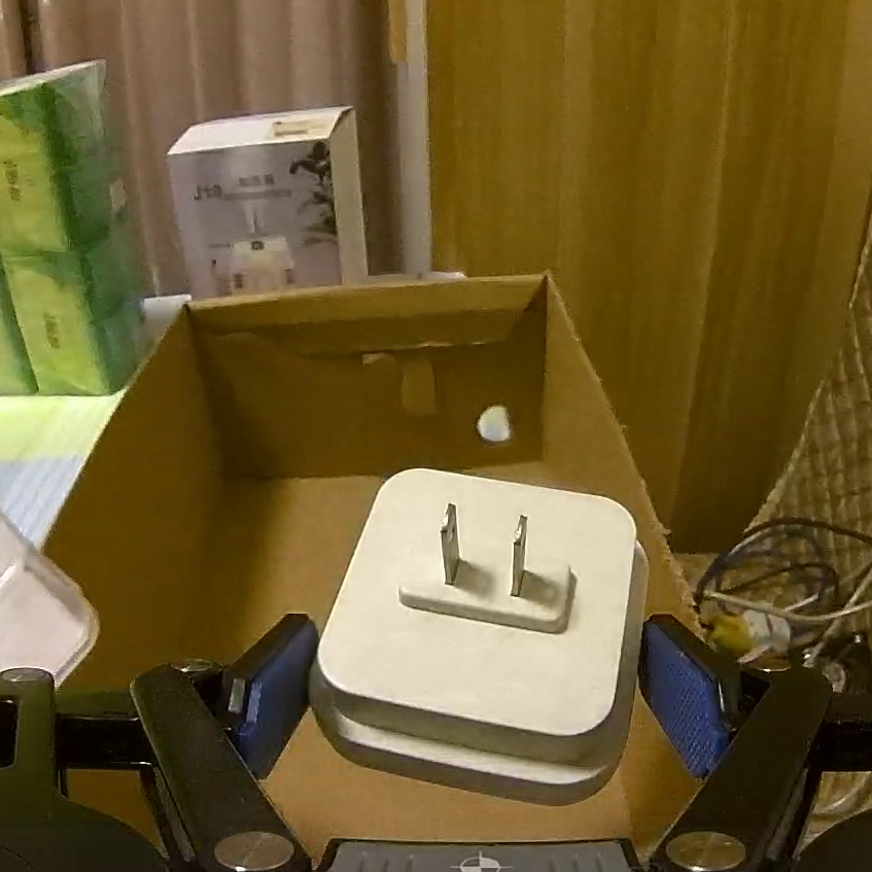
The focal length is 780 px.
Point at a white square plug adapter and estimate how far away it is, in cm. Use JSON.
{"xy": [482, 629], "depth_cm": 12.3}
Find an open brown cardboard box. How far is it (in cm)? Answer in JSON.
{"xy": [379, 392], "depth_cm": 45.2}
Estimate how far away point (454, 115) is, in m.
0.681
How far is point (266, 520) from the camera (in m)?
0.453
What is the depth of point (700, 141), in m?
0.721
